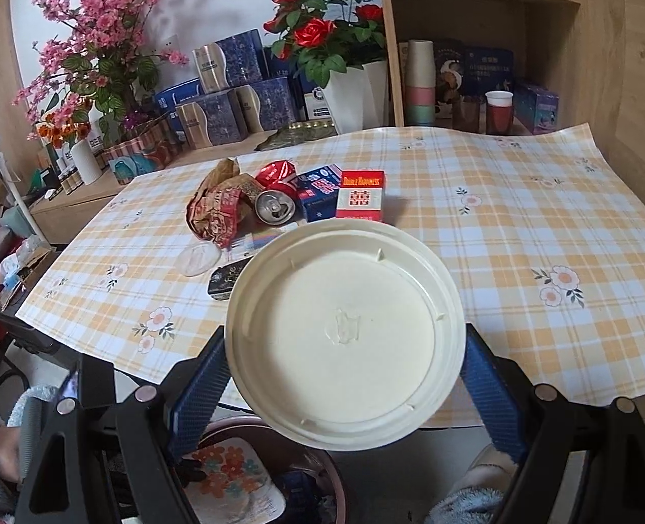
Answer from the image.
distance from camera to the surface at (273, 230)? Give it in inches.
16.8in
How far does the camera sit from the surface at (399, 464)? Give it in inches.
22.8in
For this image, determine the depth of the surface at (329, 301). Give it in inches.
5.2in
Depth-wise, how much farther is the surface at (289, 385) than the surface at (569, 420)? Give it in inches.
2.5in
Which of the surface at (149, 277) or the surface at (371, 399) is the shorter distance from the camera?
The surface at (371, 399)
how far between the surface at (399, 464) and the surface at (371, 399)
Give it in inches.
25.2in
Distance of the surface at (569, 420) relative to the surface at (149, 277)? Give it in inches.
19.1in
